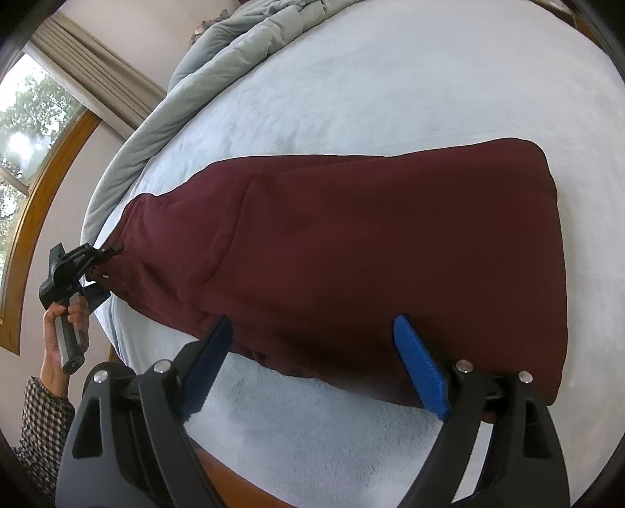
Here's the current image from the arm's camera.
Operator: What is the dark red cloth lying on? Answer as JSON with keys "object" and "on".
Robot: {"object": "dark red cloth", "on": "bed"}
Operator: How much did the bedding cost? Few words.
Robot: Can't tell from the photo.
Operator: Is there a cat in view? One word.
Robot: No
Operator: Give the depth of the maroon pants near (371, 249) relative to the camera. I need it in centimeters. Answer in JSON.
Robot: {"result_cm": 15.7}
